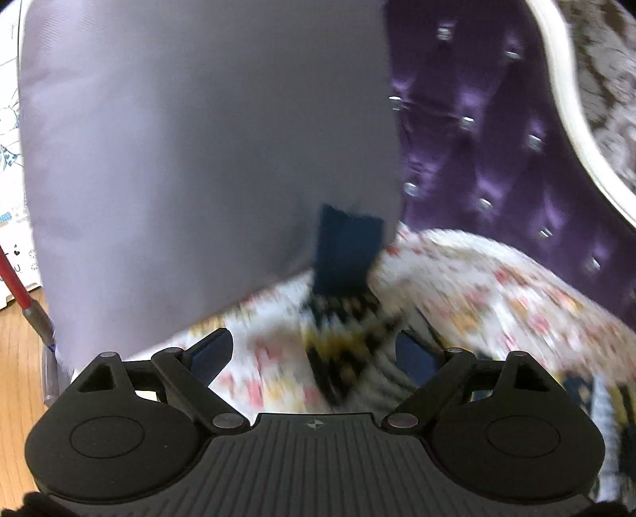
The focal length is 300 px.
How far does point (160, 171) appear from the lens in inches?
5.67

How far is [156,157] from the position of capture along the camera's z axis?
140 mm

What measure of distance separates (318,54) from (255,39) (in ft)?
0.175

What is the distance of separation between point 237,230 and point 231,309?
63 mm

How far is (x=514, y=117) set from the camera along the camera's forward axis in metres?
0.276

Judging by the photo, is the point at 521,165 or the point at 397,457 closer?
the point at 397,457

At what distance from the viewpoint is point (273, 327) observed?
0.207 metres

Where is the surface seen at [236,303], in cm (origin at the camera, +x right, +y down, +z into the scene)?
(-5.9, 2.9, 21.8)

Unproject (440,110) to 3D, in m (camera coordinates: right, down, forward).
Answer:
(0.159, -0.196, 0.313)

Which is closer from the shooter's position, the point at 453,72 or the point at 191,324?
the point at 191,324

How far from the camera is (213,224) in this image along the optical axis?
177 mm

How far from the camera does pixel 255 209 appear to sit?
19.0 centimetres

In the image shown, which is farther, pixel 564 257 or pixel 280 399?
pixel 564 257

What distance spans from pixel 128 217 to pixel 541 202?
17.01 inches

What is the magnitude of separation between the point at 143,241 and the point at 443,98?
0.360 m

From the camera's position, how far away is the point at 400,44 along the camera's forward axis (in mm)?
277

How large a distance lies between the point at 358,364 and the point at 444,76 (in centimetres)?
34.3

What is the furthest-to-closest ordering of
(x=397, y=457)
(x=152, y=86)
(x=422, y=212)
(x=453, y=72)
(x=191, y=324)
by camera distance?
(x=422, y=212) → (x=453, y=72) → (x=191, y=324) → (x=152, y=86) → (x=397, y=457)

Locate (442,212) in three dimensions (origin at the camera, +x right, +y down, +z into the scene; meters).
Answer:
(0.173, -0.073, 0.372)

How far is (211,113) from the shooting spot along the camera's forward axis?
14.9cm

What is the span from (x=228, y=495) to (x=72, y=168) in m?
0.179

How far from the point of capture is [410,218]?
390 millimetres

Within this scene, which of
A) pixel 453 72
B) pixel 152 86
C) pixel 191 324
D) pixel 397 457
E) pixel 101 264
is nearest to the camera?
pixel 397 457
